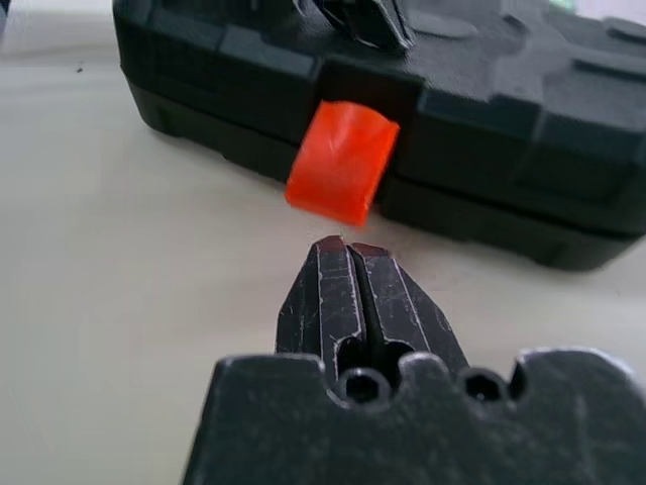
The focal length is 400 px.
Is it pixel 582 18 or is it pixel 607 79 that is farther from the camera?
pixel 582 18

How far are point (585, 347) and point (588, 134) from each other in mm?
75

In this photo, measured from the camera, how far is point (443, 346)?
66mm

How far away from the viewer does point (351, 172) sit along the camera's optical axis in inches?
5.25

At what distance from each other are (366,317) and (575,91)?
0.127 meters

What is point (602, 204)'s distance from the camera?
0.461ft

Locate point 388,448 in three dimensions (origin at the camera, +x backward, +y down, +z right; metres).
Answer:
(-0.048, 0.025, 0.008)

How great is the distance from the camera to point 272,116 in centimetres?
15.6

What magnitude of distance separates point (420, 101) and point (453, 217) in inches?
1.93

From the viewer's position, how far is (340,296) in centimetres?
7.5

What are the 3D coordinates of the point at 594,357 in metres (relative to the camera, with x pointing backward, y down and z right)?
(-0.057, 0.017, 0.039)

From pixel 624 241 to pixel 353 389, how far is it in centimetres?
13.9

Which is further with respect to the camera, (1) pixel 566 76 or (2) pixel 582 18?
(2) pixel 582 18

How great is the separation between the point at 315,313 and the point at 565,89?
0.132m

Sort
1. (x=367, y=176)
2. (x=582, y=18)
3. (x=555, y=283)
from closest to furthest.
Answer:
1. (x=367, y=176)
2. (x=555, y=283)
3. (x=582, y=18)

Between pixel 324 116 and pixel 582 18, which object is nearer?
pixel 324 116

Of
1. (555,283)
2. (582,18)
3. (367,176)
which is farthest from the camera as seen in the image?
(582,18)

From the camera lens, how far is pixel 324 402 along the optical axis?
5.3 centimetres

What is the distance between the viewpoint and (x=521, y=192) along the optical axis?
0.143 metres

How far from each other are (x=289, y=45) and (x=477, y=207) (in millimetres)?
92

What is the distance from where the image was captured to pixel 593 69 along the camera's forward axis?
15.8 cm

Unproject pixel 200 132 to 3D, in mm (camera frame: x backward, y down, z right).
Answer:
(-185, -49, -56)

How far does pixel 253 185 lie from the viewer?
18.4cm
